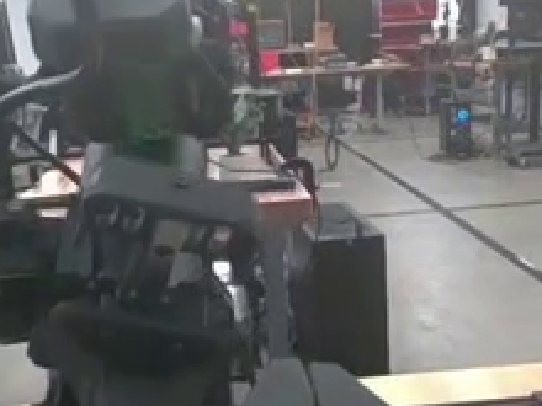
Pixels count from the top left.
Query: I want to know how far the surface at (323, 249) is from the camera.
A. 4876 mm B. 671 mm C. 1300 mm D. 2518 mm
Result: D
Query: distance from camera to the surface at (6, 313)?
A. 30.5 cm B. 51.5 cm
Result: A
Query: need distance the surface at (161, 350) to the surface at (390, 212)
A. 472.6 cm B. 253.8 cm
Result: A
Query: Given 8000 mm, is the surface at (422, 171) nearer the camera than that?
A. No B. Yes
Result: B
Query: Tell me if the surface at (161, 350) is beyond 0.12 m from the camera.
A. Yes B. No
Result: A
